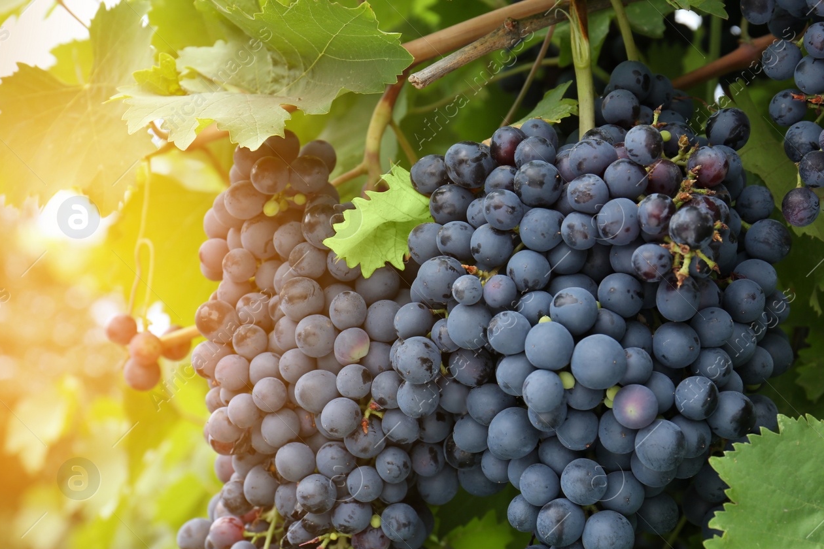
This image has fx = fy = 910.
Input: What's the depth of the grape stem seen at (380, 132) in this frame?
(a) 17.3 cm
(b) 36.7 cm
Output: (b) 36.7 cm
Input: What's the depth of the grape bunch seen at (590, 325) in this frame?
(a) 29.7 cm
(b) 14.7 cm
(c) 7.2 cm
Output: (a) 29.7 cm
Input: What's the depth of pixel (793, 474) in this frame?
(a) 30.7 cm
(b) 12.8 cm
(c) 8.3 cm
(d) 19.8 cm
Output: (a) 30.7 cm
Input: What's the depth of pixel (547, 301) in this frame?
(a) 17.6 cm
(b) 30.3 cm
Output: (b) 30.3 cm
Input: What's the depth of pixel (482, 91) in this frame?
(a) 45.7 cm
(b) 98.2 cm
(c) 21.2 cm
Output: (a) 45.7 cm
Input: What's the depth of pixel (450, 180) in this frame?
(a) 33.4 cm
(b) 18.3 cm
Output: (a) 33.4 cm
